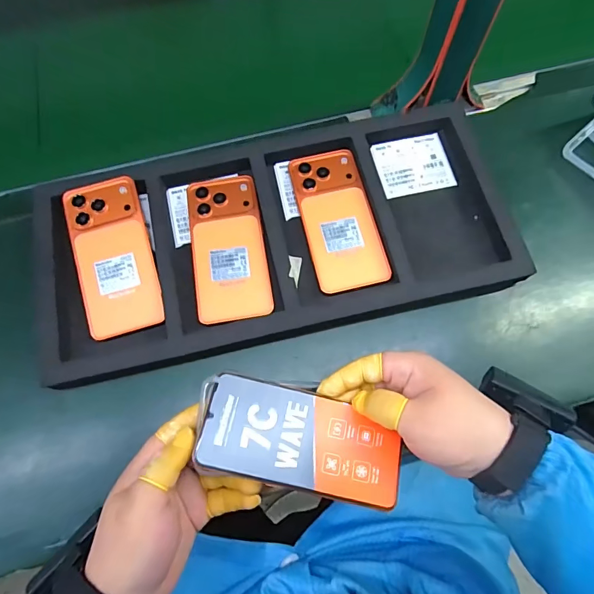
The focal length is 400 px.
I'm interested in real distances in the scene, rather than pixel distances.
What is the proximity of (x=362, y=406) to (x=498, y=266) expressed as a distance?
0.209 metres

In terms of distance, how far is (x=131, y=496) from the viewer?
0.287 meters

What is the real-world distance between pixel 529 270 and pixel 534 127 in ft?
0.668

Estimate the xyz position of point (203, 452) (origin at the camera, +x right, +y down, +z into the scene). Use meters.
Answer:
(-0.071, 0.118, 0.306)

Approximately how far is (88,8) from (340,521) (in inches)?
52.06

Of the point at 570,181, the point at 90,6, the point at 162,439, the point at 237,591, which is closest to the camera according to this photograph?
the point at 162,439

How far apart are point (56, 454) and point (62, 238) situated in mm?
214

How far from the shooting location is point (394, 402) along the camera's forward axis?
0.975 feet

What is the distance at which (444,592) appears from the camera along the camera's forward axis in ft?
1.137

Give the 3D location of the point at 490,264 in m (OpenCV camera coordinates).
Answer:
(0.196, -0.033, 0.408)

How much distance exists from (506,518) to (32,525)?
0.401m

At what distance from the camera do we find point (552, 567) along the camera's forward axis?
0.284 meters

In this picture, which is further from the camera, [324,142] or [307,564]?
[324,142]

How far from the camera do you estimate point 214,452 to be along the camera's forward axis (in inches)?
12.05

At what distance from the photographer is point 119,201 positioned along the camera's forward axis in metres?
0.422

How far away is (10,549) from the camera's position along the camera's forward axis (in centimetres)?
35.5

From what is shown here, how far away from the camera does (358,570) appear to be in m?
0.375

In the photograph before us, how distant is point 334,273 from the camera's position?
411 mm

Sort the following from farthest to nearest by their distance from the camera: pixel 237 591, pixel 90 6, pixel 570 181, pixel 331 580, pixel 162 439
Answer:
1. pixel 90 6
2. pixel 570 181
3. pixel 237 591
4. pixel 331 580
5. pixel 162 439

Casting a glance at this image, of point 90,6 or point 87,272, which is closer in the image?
point 87,272

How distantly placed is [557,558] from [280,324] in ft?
0.906

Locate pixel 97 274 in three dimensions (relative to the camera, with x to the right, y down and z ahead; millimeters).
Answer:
(-202, -23, 407)
